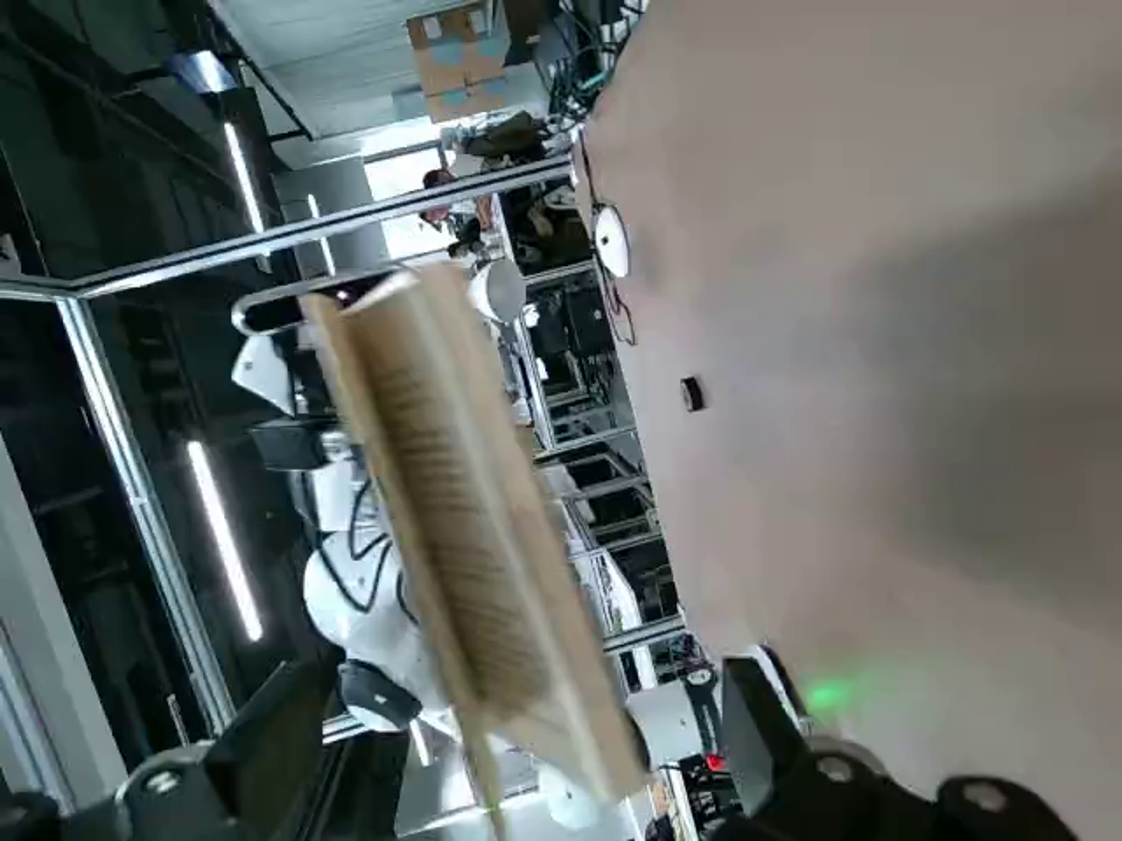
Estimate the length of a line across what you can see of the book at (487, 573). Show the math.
Real span ≈ 16.4 cm
Edge pixels: (381, 284), (559, 769)
Span in the image = √((559 - 381)² + (769 - 284)²) = 517 px
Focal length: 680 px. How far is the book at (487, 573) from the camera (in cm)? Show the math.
Distance = focal length · real span / span in the image = 680 · 16.4 / 517 = 21.6 cm
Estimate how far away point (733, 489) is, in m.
1.039
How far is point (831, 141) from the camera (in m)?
0.543
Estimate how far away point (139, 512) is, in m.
1.541
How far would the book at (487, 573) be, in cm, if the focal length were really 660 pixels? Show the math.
Distance = focal length · real span / span in the image = 660 · 16.4 / 517 = 20.9 cm
